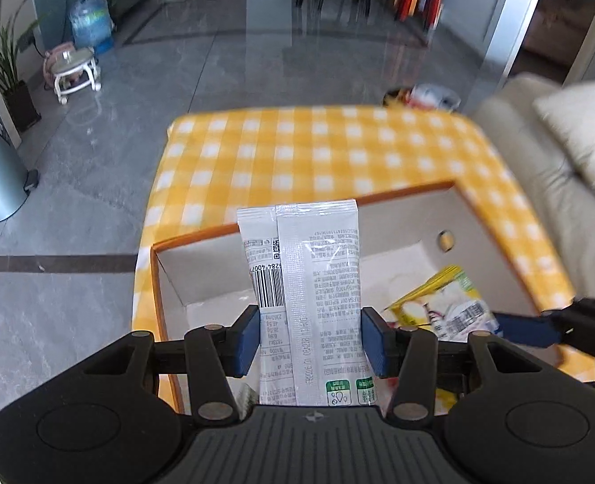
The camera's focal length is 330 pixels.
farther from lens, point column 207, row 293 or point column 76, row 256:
point column 76, row 256
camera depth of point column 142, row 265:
0.352 m
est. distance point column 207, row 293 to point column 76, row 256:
0.707 m
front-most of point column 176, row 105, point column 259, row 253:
point column 259, row 253
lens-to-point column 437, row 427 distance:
0.055 m
